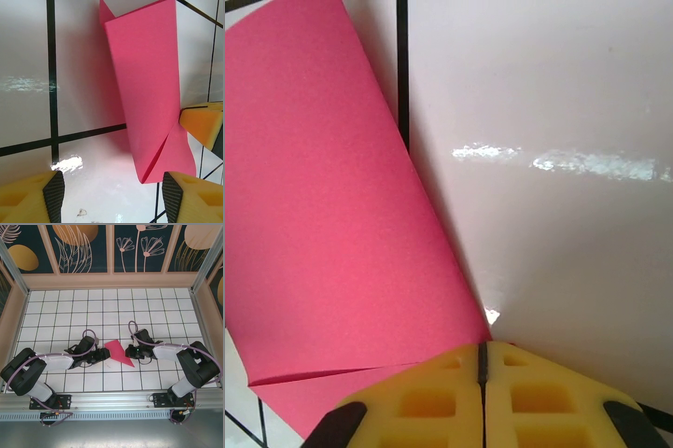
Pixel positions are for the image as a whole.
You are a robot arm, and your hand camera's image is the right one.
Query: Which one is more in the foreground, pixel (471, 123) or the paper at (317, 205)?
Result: Looks like pixel (471, 123).
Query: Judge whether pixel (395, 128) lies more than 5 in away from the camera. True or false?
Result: False.
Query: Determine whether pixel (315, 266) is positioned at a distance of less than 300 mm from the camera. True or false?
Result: True.
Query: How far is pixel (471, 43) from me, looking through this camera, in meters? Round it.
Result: 0.08 m, roughly.
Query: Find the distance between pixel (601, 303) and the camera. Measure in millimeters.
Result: About 74 mm.
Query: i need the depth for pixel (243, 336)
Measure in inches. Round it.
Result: Approximately 6 in.
